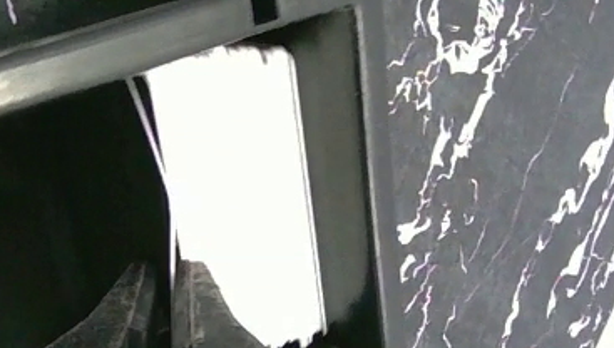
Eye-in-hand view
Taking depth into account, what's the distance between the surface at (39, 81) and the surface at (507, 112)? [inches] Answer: 10.9 inches.
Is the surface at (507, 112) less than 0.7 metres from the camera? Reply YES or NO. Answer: YES.
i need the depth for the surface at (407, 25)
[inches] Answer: 11.6 inches.
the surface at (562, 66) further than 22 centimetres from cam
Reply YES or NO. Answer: YES.
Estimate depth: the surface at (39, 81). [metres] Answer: 0.115 metres.
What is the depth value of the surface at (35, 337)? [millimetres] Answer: 204 millimetres.
